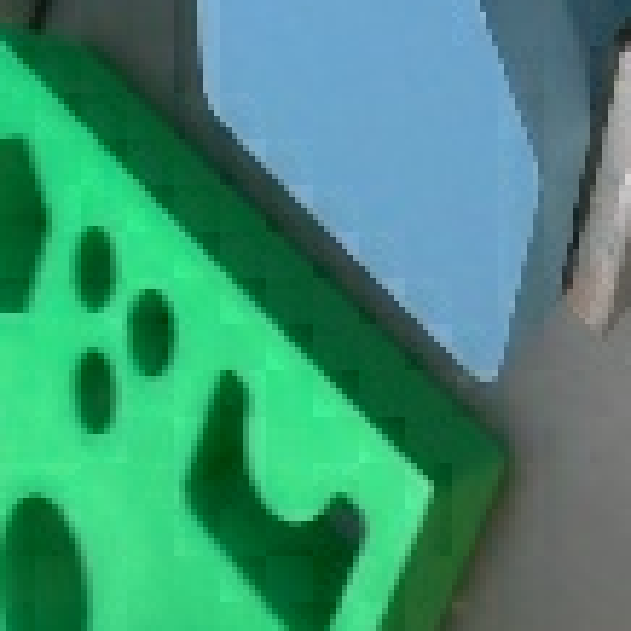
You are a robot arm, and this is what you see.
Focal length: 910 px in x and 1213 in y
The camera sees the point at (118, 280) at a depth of 30.7 cm.
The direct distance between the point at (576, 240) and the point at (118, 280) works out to 20.8 cm.
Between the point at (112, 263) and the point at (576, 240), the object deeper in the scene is the point at (112, 263).
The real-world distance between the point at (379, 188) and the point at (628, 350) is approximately 14.6 cm.
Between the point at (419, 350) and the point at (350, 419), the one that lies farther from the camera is the point at (419, 350).
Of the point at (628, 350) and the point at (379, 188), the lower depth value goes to the point at (379, 188).
